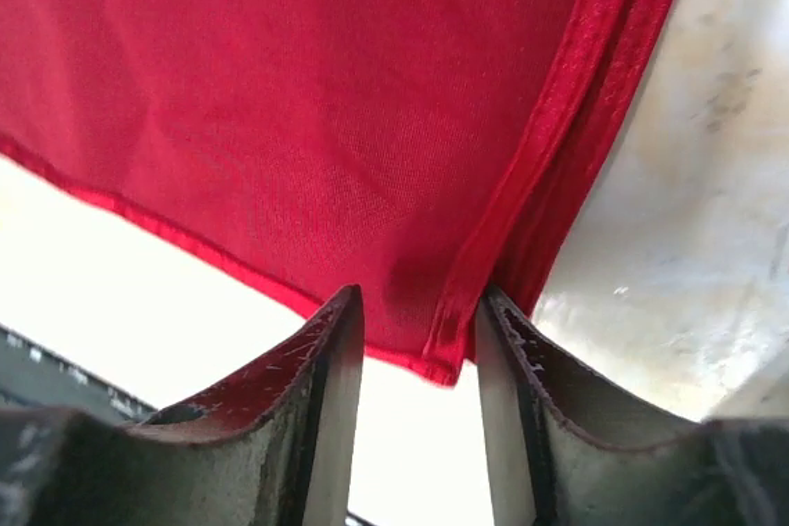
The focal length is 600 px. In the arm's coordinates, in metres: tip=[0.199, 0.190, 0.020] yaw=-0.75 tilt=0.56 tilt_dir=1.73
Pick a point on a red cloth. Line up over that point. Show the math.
Red cloth: pixel (311, 65)
Spot straight below the gripper: (431, 280)
Gap right in the picture: about -0.030 m
Gap up in the picture: about 0.051 m
Picture right, in the arm's axes = (cos(yaw), sin(yaw)) = (cos(-0.75), sin(-0.75)) = (0.732, -0.682)
Picture up, in the arm's axes = (-sin(yaw), cos(yaw)) = (0.682, 0.732)
Move = gap right * picture right + gap up * picture up = -0.030 * (0.732, -0.682) + 0.051 * (0.682, 0.732) = (0.013, 0.058) m
Target = tip + move = (0.199, 0.190) + (0.013, 0.058) = (0.212, 0.248) m
Distance to move = sqrt(0.013^2 + 0.058^2) = 0.059 m
Lined up already (within 0.02 m)? 0.059 >= 0.02, so no
